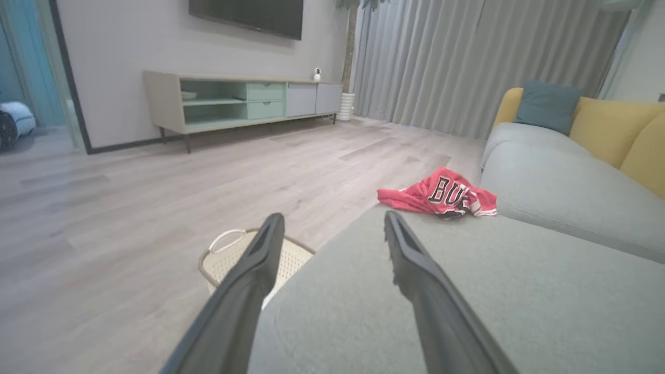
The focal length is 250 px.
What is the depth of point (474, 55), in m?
3.114
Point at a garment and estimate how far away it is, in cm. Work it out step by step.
Position in the image: (442, 195)
Opposite edges: (437, 170), (437, 214)
Span in the image = 214 - 170 = 44 px
True span ≈ 8.4 cm
Distance from the camera = focal length · true span / span in the image = 250 · 8.4 / 44 = 47.7 cm
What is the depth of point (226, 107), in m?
2.091
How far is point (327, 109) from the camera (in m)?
2.938
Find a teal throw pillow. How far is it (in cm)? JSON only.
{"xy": [548, 104], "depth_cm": 218.8}
